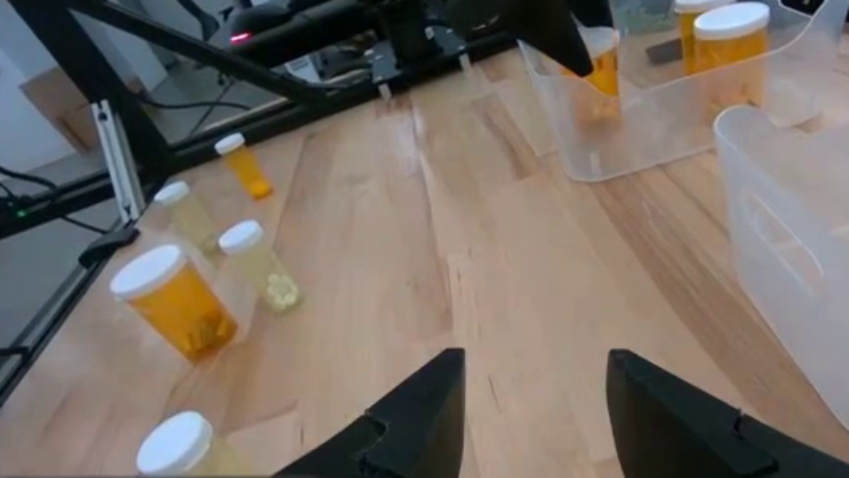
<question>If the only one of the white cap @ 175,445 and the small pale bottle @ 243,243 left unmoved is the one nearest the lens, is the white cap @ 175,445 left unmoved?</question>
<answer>Yes.</answer>
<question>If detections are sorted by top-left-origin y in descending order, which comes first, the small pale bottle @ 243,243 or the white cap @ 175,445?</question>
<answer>The white cap.</answer>
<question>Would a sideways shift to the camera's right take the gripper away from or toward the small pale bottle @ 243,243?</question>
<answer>Away from.</answer>
